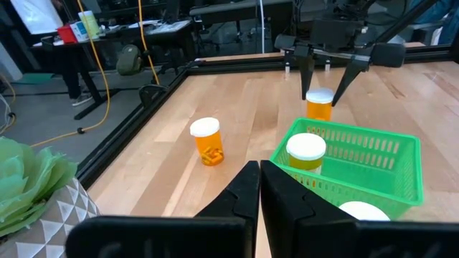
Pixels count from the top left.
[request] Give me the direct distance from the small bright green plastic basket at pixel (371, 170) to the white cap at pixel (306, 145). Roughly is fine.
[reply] Around 12 cm.
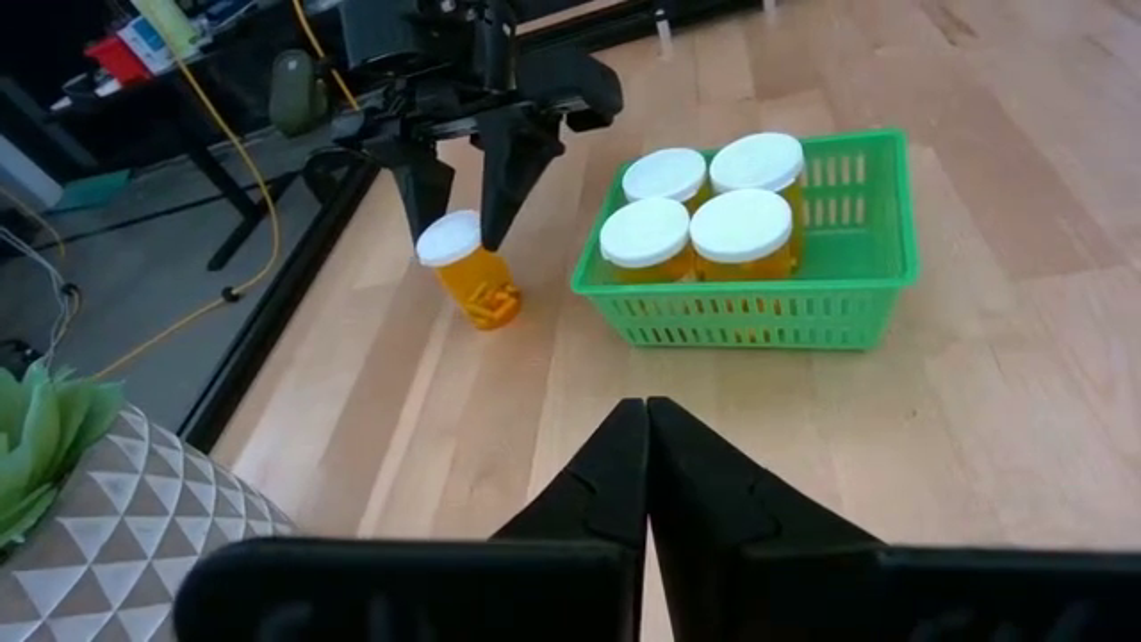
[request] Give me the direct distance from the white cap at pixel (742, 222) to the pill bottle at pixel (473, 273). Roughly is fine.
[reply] Around 16 cm.
